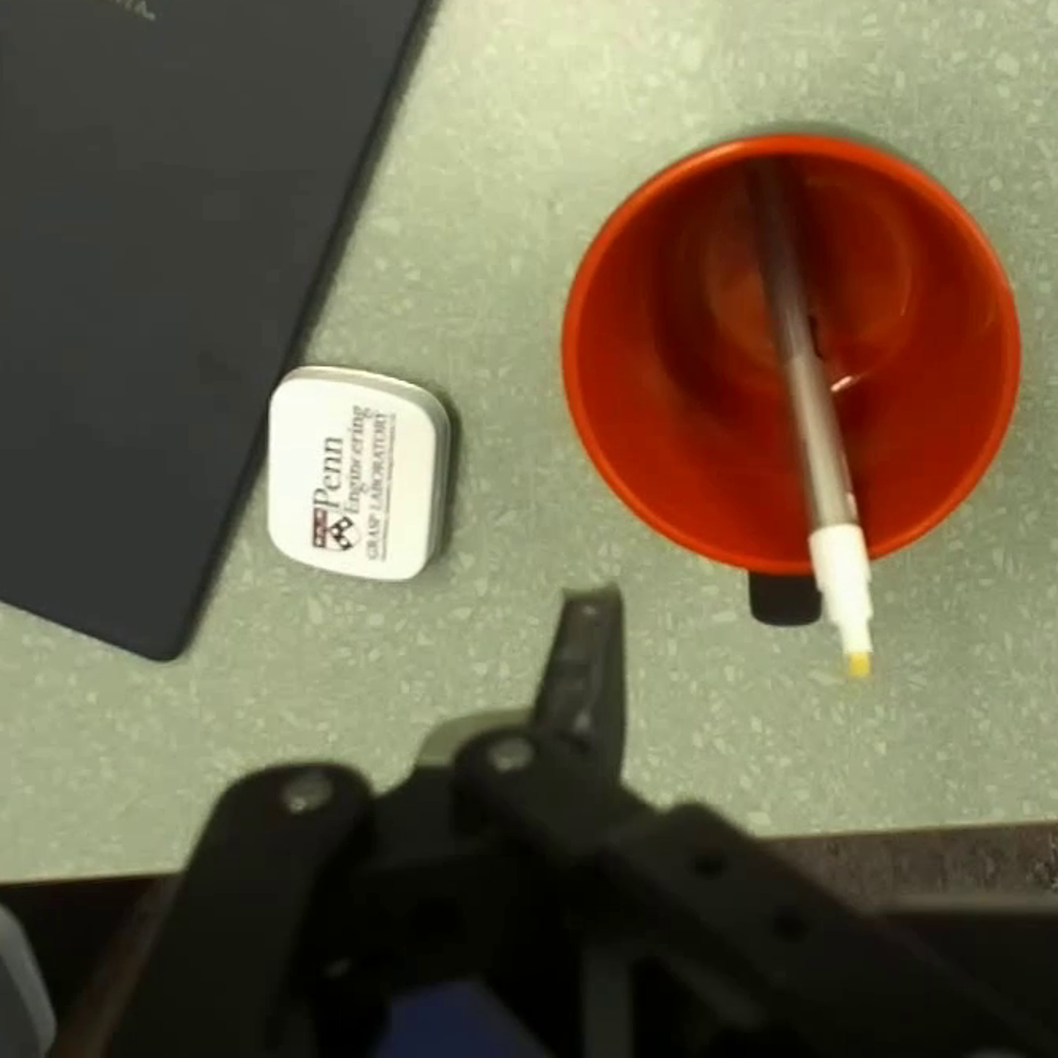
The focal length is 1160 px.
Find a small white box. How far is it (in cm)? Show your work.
Position in the image: (354, 425)
Edges: (268, 466), (445, 480)
Size in the image = √((445 - 268)² + (480 - 466)²) = 178 px
Real size ≈ 5.1 cm
Distance from the camera = focal length · real size / size in the image = 1160 · 5.1 / 178 = 33.2 cm
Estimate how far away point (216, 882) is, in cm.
9.6
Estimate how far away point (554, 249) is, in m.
0.309
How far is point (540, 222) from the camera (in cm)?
30.7
